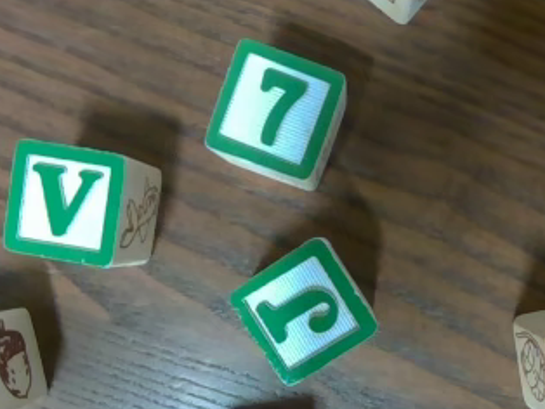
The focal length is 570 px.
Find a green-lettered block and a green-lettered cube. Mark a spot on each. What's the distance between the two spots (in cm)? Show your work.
Green-lettered block: at (302, 307), depth ≈ 15.0 cm
Green-lettered cube: at (85, 193), depth ≈ 14.8 cm
Gap across the image ≈ 6.5 cm
Depth gap = 15.0 - 14.8 = 0.2 cm
Total distance = sqrt(gap across the image^2 + depth gap^2) = sqrt(6.5^2 + 0.2^2) = 6.5 cm
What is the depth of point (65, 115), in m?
0.177
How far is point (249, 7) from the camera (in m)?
0.174
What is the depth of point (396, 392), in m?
0.182
